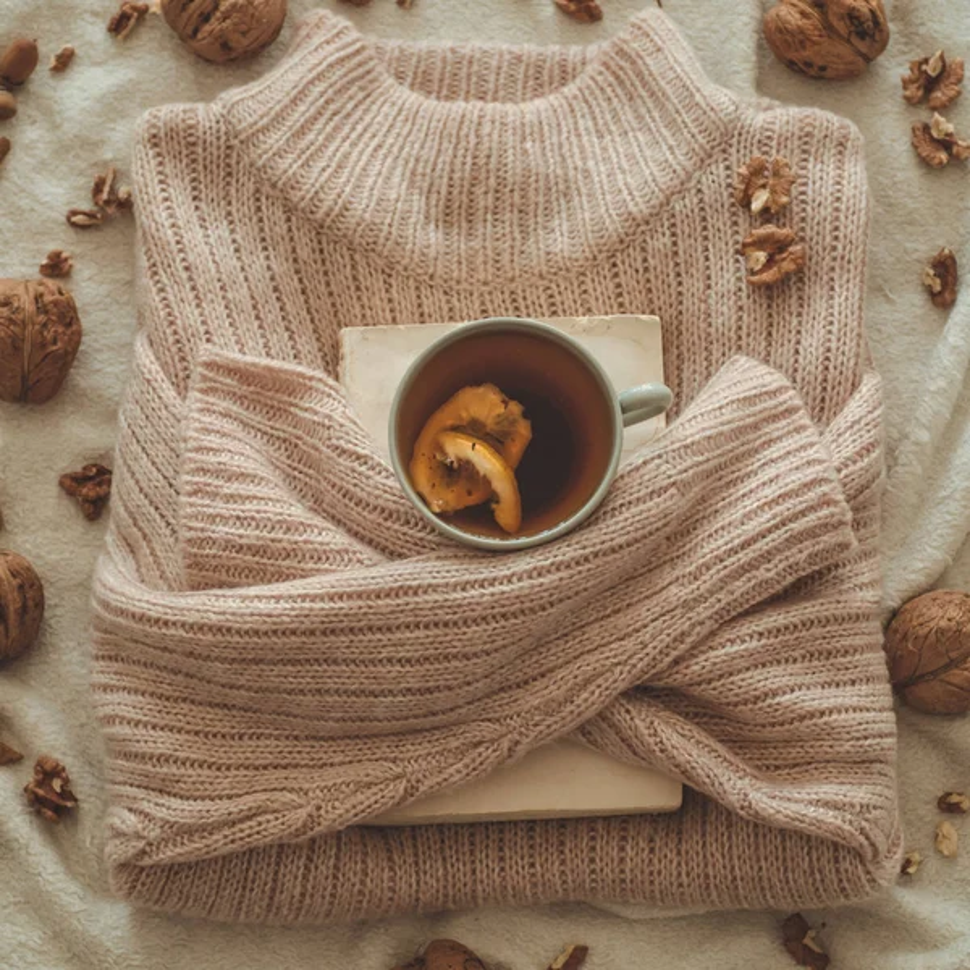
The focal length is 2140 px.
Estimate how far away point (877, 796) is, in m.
0.728
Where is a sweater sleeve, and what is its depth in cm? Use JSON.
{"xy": [432, 600], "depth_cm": 71.1}
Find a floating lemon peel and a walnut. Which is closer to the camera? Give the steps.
Floating lemon peel: at (472, 455), depth ≈ 67.9 cm
Walnut: at (50, 789), depth ≈ 78.7 cm
Compare the depths: 67.9 < 78.7
Closer to the camera: floating lemon peel
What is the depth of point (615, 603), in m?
0.725
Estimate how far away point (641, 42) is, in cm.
79.4
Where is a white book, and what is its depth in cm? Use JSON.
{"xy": [548, 762], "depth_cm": 73.7}
